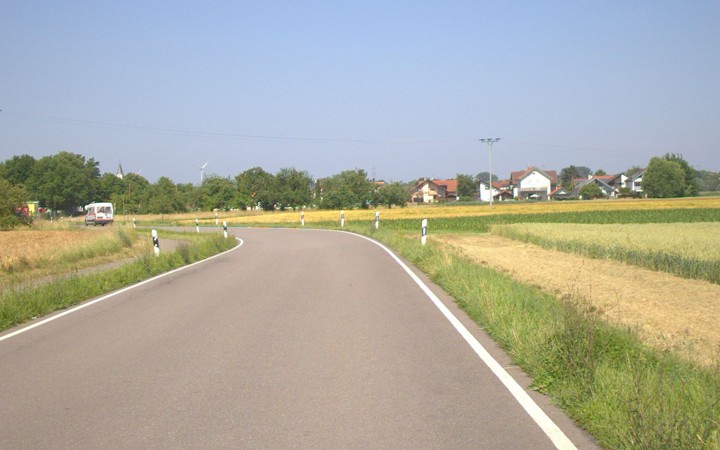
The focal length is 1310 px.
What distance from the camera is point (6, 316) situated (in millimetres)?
17421

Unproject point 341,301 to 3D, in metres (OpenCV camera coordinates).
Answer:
(-0.29, 1.15, 19.72)

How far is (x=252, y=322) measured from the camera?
54.1 feet

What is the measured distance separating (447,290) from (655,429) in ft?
48.7

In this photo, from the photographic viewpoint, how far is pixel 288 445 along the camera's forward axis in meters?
8.08

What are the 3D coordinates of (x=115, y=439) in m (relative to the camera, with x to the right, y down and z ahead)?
(-1.58, 1.38, 8.42)

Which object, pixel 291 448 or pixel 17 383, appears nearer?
pixel 291 448

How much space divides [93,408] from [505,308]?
691 centimetres

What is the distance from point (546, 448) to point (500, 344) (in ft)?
19.5

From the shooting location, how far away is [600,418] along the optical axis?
8694mm

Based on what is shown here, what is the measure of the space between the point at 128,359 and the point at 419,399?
3973 mm

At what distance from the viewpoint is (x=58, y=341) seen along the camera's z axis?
15492 millimetres

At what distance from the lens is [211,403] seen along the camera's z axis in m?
9.81

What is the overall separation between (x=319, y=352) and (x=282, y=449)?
5.16m

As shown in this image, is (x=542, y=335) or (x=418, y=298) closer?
(x=542, y=335)

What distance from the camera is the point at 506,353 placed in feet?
43.7

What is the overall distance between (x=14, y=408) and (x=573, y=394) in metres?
4.25

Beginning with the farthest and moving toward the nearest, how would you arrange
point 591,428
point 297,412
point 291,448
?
point 297,412
point 591,428
point 291,448

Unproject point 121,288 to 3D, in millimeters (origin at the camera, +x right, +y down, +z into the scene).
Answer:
(-4527, 1192, 24762)

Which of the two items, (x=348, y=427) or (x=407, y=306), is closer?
(x=348, y=427)

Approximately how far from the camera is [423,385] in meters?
10.9

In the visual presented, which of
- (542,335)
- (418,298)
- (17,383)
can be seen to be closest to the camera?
(17,383)

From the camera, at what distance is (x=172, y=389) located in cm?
1065
